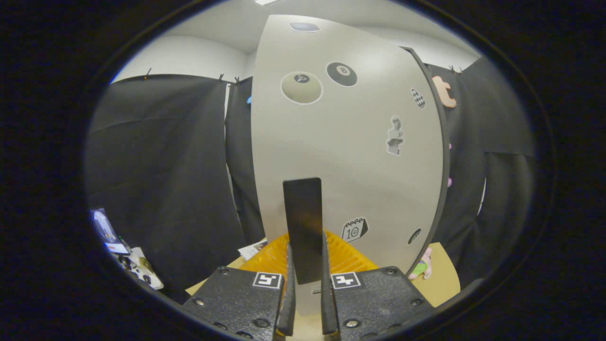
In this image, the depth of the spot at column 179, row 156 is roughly 68.2 centimetres.
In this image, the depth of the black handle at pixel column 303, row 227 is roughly 11.6 centimetres.
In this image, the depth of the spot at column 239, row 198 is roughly 99.9 centimetres.
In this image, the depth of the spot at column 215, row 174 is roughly 87.0 centimetres.
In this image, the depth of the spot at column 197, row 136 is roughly 77.0 centimetres.
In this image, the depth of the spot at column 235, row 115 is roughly 96.3 centimetres.
